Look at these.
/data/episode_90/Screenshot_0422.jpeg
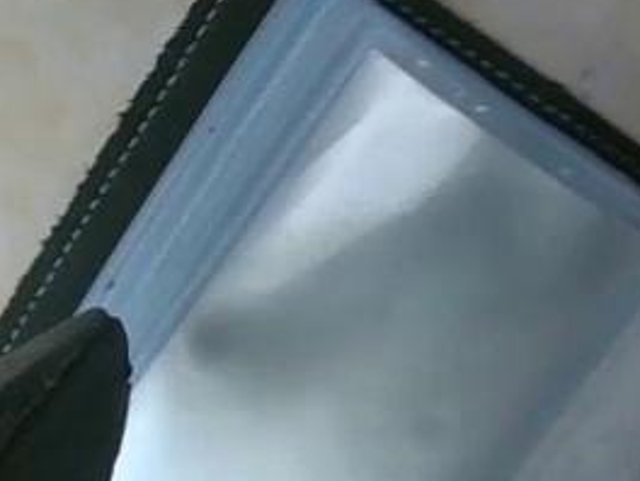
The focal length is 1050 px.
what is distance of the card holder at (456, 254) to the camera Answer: The depth is 16.0 cm.
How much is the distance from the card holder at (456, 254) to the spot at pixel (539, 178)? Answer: approx 1.7 cm
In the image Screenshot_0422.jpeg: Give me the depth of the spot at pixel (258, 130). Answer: About 16.0 cm from the camera.
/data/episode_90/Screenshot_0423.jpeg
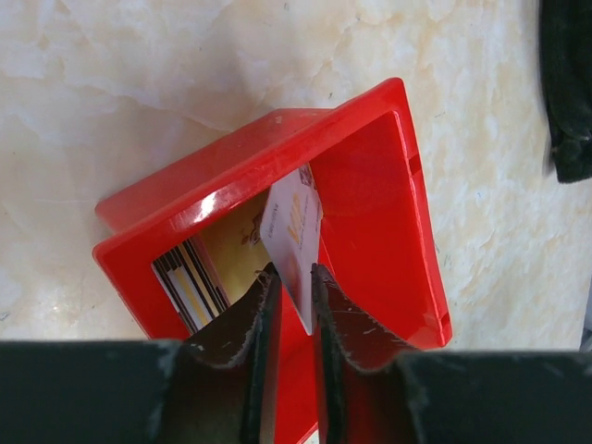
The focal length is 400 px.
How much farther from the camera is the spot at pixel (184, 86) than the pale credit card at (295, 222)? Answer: The gap is 3.1 cm.
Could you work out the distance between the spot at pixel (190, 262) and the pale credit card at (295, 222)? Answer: It comes to 4.2 cm.
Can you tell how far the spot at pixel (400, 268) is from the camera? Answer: The camera is 19.1 cm from the spot at pixel (400, 268).
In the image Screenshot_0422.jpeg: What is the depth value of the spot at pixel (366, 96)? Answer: It's about 15.5 cm away.
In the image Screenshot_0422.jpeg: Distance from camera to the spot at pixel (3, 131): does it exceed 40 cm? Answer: No.
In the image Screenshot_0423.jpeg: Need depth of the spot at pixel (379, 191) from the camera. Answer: The depth is 17.3 cm.
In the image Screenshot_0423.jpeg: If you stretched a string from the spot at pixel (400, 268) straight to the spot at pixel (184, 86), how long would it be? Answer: Straight line: 13.0 cm.
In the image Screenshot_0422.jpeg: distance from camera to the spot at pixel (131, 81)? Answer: The camera is 17.3 cm from the spot at pixel (131, 81).
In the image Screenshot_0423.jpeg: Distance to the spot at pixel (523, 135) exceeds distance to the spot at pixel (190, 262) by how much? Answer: 21.5 cm.
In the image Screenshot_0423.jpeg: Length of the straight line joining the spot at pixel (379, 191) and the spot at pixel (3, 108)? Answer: I'd say 14.7 cm.
